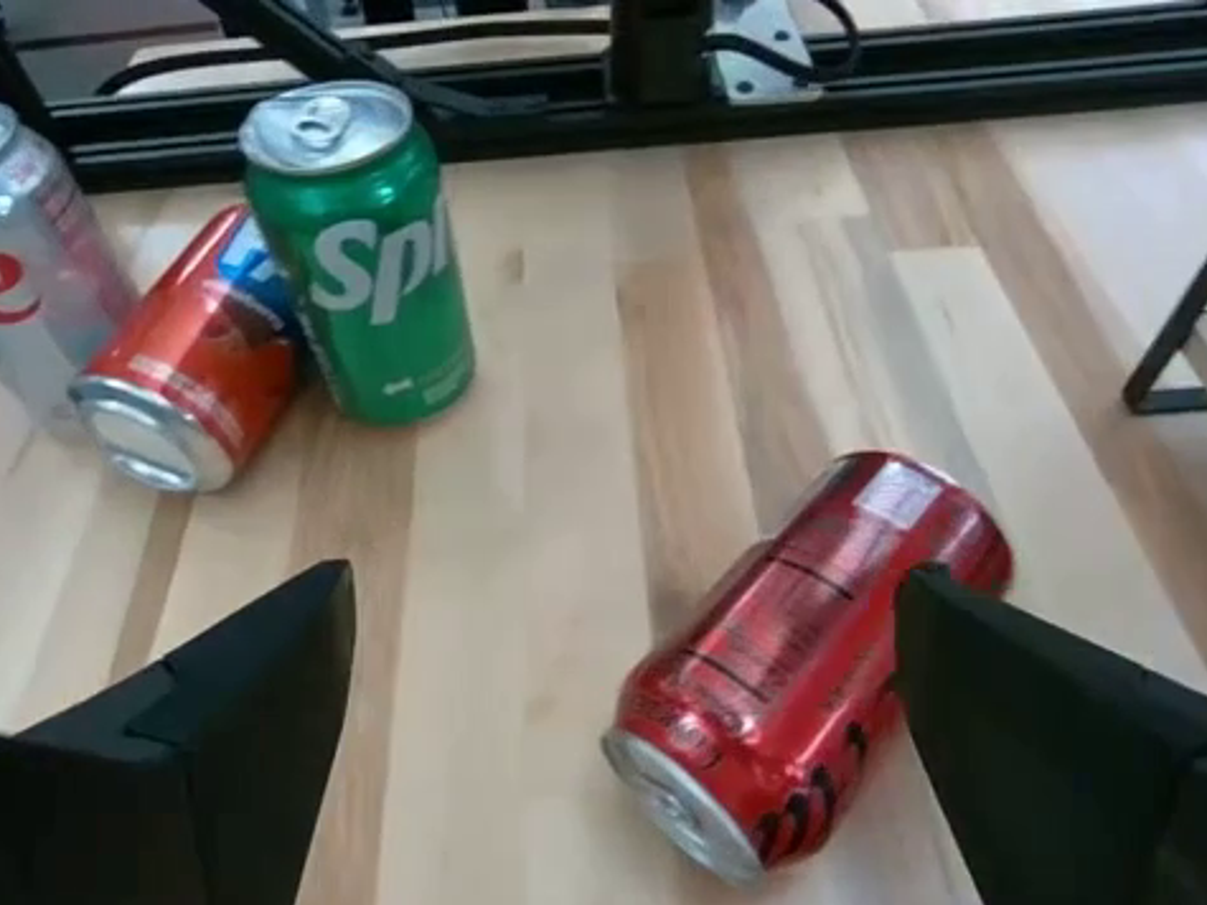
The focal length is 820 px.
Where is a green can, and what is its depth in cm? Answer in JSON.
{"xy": [357, 247], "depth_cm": 26.7}
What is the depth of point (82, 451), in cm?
35.0
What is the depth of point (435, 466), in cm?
32.8
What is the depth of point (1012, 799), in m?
0.080
